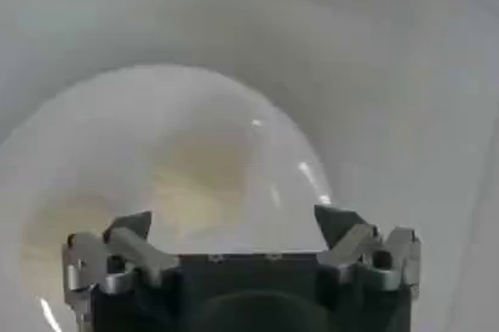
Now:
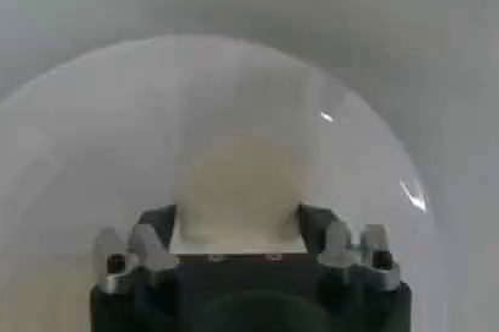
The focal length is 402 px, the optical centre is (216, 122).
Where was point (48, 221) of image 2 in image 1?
[78, 170]
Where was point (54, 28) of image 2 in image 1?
[100, 47]
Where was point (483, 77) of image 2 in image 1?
[379, 120]
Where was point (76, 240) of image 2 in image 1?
[94, 186]
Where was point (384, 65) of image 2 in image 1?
[312, 102]
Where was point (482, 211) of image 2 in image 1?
[366, 210]
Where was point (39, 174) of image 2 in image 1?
[78, 139]
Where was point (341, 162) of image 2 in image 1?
[273, 161]
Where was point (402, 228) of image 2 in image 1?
[308, 211]
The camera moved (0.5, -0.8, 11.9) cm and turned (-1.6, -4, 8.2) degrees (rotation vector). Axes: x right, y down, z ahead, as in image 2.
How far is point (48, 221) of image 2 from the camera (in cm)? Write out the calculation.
In image 1: (78, 170)
Lens distortion: small
Without the rotation = (78, 170) rotated by (1.6, 4, -8.2) degrees = (116, 175)
Shift in x = 116 - 48 = 68 px
Pixels from centre = 116 - 216 = -100 px
Depth = (focal length · move right - pixels from centre · move ahead) / shift = (402 · 0.5 - (-100) · 11.9) / 68 = (201 - (-1190)) / 68 = 1391 / 68 = 20.5 cm
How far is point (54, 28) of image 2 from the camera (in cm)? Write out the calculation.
In image 1: (100, 47)
Lens distortion: small
Without the rotation = (100, 47) rotated by (1.6, 4, -8.2) degrees = (119, 52)
Shift in x = 119 - 54 = 65 px
Pixels from centre = 119 - 216 = -97 px
Depth = (focal length · move right - pixels from centre · move ahead) / shift = (402 · 0.5 - (-97) · 11.9) / 65 = (201 - (-1154.3)) / 65 = 1355.3 / 65 = 20.9 cm
